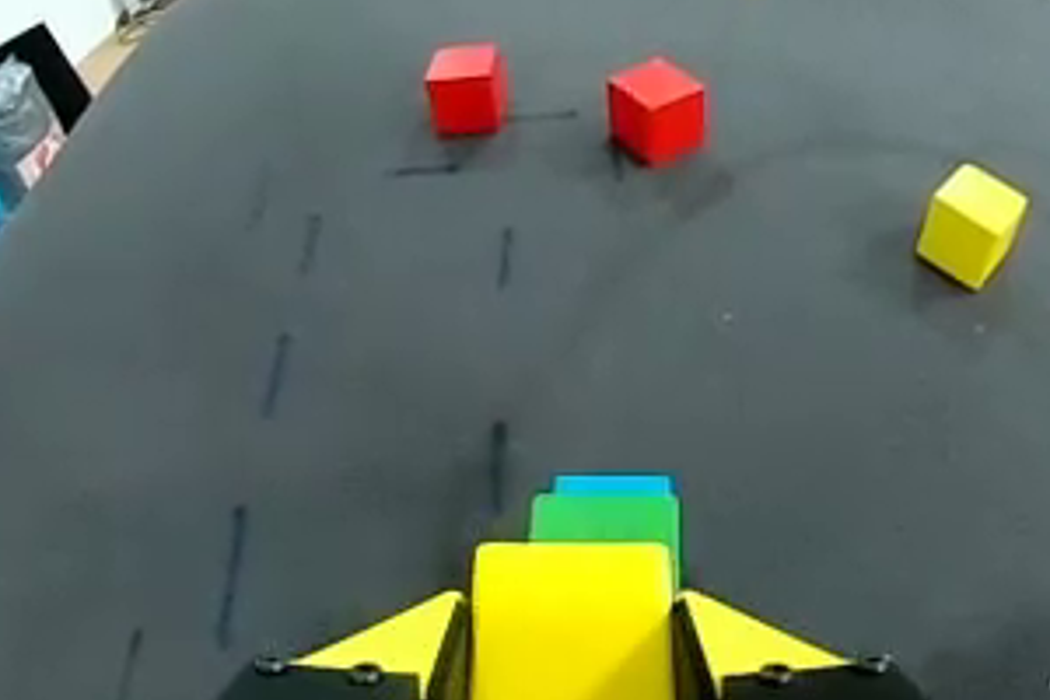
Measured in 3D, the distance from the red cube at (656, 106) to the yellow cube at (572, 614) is 22.6cm.
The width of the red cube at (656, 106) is 4.0cm.
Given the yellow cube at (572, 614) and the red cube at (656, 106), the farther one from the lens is the red cube.
